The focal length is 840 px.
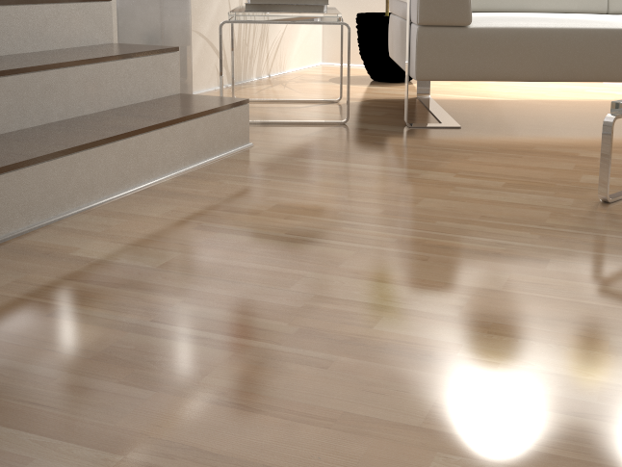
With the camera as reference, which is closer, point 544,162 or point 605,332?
point 605,332

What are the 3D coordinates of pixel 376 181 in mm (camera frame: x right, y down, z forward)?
(176, -138, 2239)

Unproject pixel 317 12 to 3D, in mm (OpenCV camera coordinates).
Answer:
(20, -797, 2981)

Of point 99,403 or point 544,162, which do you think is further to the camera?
point 544,162

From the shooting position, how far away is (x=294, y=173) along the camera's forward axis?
232 cm

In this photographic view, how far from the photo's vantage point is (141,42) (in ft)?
9.68

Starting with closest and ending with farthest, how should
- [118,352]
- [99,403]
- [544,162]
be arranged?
[99,403] → [118,352] → [544,162]

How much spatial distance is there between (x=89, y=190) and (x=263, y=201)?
0.40m

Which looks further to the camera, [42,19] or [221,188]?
[42,19]

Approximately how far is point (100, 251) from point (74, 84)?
74 cm

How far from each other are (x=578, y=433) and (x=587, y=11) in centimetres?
268

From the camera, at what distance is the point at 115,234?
1.81 meters

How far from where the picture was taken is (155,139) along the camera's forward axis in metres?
2.20

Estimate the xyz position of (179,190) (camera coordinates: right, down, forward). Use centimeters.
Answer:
(-33, -11, 215)

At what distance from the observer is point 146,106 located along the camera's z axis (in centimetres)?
247

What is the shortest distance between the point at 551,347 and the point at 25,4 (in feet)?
5.99

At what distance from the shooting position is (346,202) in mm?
2040

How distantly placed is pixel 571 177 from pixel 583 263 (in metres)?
0.72

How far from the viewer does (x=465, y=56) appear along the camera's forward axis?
2.77m

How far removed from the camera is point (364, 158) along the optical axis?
2506 mm

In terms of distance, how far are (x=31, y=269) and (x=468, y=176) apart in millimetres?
1182

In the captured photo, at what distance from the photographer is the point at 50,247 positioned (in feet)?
5.66

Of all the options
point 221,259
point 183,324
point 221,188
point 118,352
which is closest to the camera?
point 118,352
